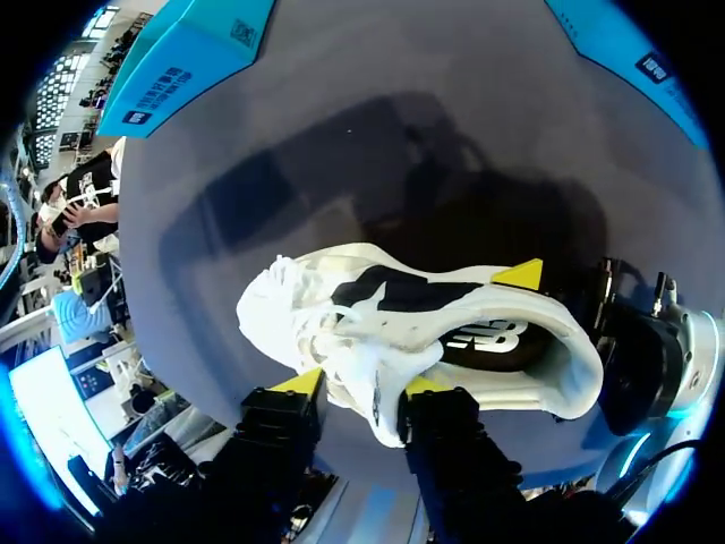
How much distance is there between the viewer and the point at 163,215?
1.003 ft

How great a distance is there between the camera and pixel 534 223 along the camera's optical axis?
0.529 feet

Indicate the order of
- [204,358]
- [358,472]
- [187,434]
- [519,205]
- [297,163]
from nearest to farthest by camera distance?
[519,205]
[297,163]
[358,472]
[204,358]
[187,434]

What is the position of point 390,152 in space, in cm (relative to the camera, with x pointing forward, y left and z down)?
(18.6, -2.6, -10.8)

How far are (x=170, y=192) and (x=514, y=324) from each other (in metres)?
0.487

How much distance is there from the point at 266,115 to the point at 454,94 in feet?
0.651

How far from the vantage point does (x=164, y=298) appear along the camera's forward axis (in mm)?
353

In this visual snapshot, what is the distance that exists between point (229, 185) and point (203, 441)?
1.428 m

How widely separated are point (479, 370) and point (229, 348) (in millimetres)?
323

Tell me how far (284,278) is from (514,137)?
22.4 centimetres

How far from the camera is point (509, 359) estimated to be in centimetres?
14.9

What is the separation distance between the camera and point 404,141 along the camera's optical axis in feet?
0.589

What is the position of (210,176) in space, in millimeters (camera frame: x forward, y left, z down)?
(252, 200, -135)

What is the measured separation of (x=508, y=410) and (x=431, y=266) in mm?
190

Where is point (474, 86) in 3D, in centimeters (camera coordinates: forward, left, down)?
(14.6, -10.2, -17.2)

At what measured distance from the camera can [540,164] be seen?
14.6 centimetres

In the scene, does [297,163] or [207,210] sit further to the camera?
[207,210]

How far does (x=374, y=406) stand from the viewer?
91mm

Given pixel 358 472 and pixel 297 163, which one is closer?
pixel 297 163

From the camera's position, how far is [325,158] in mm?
203

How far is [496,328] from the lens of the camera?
0.495 ft

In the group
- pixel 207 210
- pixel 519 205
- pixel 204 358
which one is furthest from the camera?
pixel 204 358
